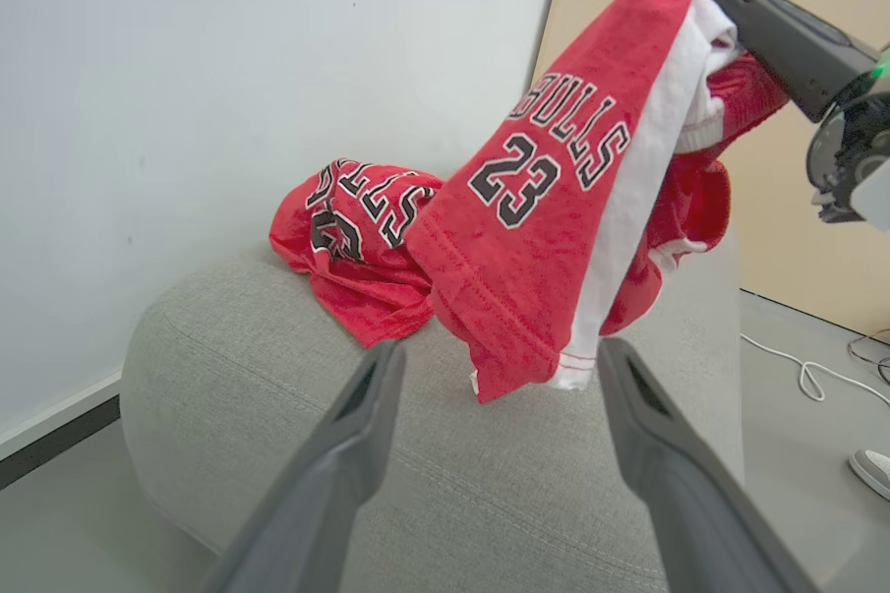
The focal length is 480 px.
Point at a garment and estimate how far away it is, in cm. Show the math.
Position in the image: (343, 221)
Edge pixels: (346, 328), (359, 162)
Apparent size = √((359 - 346)² + (328 - 162)²) = 167 px
True size ≈ 14.4 cm
Depth = focal length · true size / apparent size = 480 · 14.4 / 167 = 41.4 cm
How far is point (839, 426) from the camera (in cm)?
109.8
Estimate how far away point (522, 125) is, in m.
0.201
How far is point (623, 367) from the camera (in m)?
0.093
